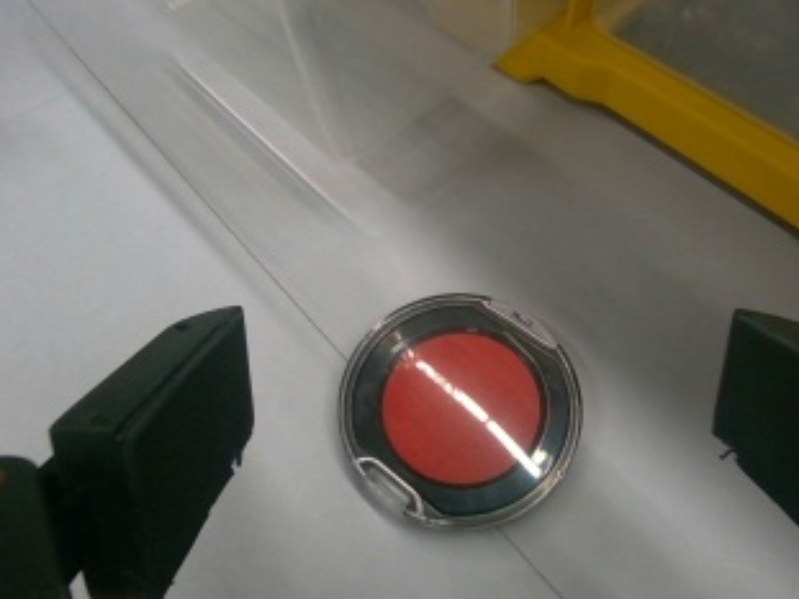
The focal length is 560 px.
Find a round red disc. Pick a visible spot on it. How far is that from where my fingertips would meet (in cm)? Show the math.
Where the fingertips would meet: pixel (474, 340), depth ~ 11.2 cm
Round red disc: pixel (463, 412), depth ~ 14.2 cm
Forward = object depth - fingertip depth = 14.2 - 11.2 = 3.0 cm
Right of the fingertips ~ 0.0 cm
Down from the fingertips ~ 2.0 cm
Distance = sqrt(forward**2 + right**2 + down**2) = sqrt(3.0**2 + 0.0**2 + 2.0**2) = 3.6 cm
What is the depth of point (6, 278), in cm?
17.9
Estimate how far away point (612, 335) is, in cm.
15.9
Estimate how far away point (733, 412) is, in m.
0.090
